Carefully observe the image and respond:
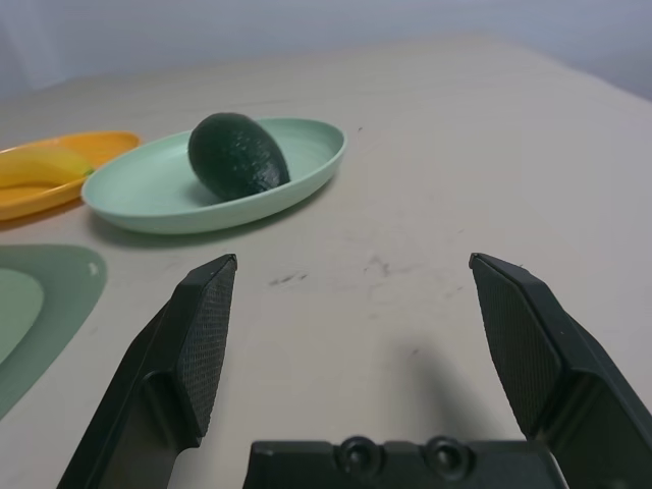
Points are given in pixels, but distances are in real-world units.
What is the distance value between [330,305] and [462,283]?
60mm

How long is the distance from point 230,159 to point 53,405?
153 millimetres

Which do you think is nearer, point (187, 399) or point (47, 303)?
point (187, 399)

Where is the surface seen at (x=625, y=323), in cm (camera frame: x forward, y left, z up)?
(15.0, -11.5, -3.0)

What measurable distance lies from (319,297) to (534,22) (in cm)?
78.8

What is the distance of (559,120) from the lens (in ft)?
1.061

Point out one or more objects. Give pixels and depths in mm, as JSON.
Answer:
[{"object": "avocado", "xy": [237, 155], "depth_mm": 243}]

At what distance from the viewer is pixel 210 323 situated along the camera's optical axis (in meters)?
0.103

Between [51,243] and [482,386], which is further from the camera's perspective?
[51,243]

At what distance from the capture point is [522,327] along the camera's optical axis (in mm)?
93

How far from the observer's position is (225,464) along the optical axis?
124 mm

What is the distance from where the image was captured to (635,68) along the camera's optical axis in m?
0.743

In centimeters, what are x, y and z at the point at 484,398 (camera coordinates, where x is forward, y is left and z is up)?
(13.2, -5.4, -5.1)

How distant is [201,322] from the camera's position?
9.7 cm

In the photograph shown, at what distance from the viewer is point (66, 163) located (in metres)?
0.325

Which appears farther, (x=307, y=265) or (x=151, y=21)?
(x=151, y=21)

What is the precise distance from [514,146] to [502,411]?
0.737 ft

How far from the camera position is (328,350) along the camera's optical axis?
157mm
